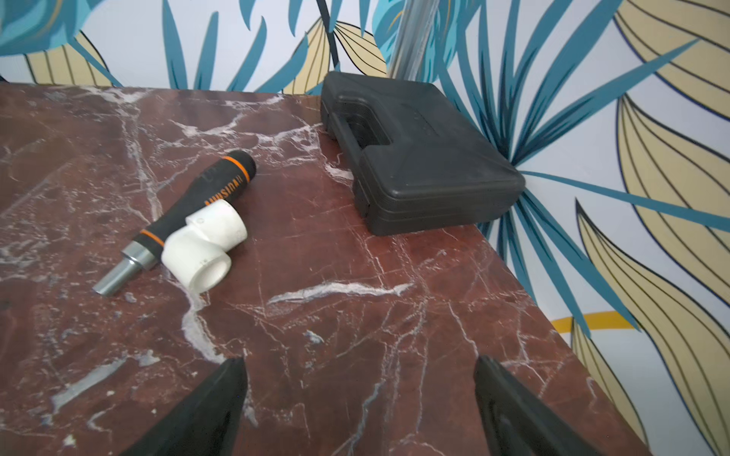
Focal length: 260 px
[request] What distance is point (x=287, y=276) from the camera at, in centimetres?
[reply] 22.4 centimetres
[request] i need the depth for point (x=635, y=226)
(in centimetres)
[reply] 22.5 centimetres
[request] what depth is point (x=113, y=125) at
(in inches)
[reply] 11.3 inches
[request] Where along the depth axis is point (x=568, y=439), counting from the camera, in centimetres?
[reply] 6.0 centimetres
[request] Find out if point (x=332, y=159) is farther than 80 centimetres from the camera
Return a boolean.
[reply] false
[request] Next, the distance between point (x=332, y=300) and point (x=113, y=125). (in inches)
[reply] 12.1 inches
